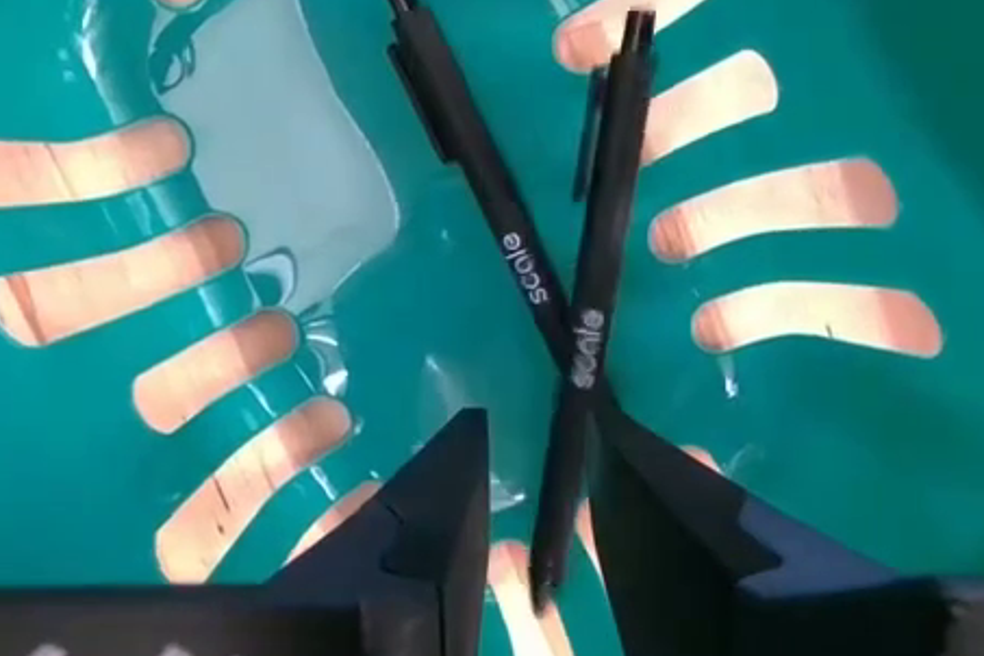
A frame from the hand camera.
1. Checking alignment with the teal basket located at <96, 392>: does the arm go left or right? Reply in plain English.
In the photo, the teal basket located at <96, 392> is found to the left of the gripper.
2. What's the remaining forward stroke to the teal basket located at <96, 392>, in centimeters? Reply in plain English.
The forward distance from the fingertips along the gripper's axis to the teal basket located at <96, 392> is 2 centimeters.
